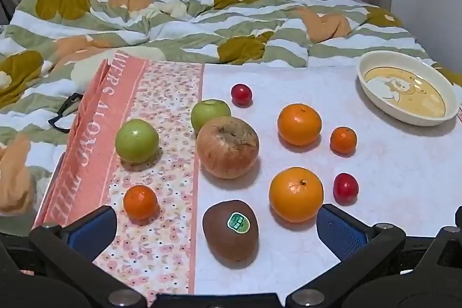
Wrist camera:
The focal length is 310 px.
<question>Between the kiwi and the small mandarin near column 140, row 201, which would max() with key set to pixel x return, the kiwi or the small mandarin near column 140, row 201?</question>
<answer>the kiwi</answer>
<question>Which sits closer to the frame's right border: the small mandarin near column 140, row 201 or the kiwi?</question>
<answer>the kiwi</answer>
